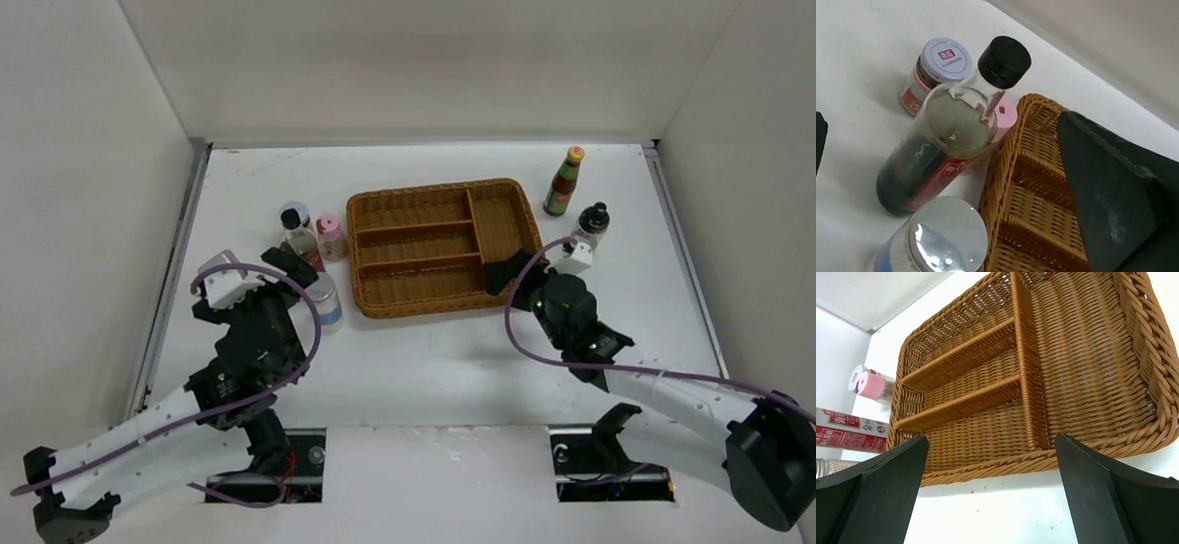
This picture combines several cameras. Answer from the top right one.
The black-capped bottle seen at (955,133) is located 16.3 cm from the end effector's fingertips.
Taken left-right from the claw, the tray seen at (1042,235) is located 9.8 cm to the right.
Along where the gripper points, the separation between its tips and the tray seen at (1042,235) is 5.3 cm.
